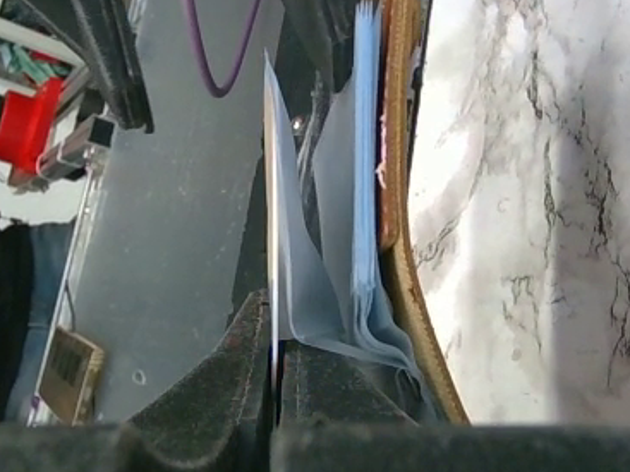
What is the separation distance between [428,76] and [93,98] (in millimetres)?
696

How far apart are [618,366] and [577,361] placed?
1.4 cm

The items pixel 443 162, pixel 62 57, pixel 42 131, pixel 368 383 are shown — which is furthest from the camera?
pixel 62 57

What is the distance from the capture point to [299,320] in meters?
0.111

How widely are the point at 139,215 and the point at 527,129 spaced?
1.442ft

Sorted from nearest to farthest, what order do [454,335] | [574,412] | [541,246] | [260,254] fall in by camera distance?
[574,412]
[541,246]
[454,335]
[260,254]

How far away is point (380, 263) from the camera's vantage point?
0.428 feet

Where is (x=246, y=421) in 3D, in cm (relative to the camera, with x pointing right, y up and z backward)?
(-0.8, -2.2, -8.2)

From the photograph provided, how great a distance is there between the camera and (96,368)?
1.941 ft

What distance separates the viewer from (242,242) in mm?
427

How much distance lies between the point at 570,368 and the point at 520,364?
2.0 cm

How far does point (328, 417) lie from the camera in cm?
8.2

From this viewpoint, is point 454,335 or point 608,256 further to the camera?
point 454,335

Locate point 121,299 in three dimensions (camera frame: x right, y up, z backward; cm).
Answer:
(-17.4, -5.7, -60.6)

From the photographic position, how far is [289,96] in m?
0.422

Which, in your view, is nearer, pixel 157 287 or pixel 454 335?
pixel 454 335

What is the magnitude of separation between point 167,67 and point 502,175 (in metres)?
0.488

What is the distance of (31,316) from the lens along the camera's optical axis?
107.4cm

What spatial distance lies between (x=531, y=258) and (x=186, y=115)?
409mm

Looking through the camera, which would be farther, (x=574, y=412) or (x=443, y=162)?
(x=443, y=162)

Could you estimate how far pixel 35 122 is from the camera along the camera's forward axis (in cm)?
101.1

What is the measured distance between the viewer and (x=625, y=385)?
0.197m

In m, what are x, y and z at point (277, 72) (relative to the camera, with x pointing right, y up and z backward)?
(-0.025, 0.109, -0.447)
